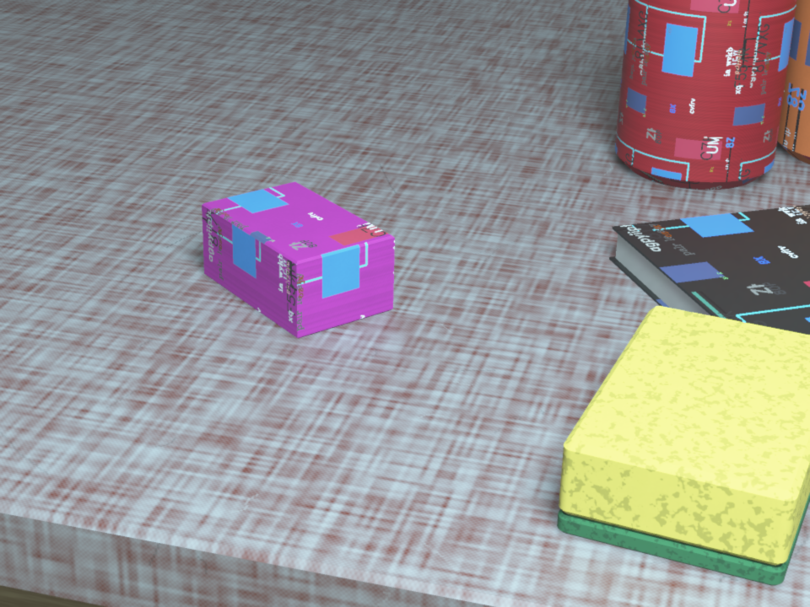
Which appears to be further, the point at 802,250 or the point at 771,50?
the point at 771,50

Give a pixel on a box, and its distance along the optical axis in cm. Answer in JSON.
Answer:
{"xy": [299, 258], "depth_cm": 51.8}

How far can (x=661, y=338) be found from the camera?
470 mm

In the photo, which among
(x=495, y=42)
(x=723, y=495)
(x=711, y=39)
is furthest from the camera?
(x=495, y=42)

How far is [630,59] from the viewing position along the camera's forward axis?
663 mm

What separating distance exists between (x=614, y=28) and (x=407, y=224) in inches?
13.27

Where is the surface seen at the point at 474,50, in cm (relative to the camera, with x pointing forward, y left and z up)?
(85.8, -4.0, 14.5)

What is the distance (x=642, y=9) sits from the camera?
2.125 ft

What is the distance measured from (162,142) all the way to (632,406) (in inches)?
13.59

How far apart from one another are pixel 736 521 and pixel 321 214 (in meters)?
0.215

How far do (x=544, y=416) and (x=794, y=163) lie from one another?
27.8cm

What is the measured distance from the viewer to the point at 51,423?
0.472 metres

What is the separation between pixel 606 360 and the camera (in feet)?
1.705

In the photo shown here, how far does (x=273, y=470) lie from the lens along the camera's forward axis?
0.451 metres

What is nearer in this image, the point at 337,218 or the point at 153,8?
the point at 337,218

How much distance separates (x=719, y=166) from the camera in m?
0.657

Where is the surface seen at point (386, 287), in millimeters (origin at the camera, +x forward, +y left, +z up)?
(544, 7, 6)

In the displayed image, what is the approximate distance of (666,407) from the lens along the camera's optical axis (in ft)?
1.413
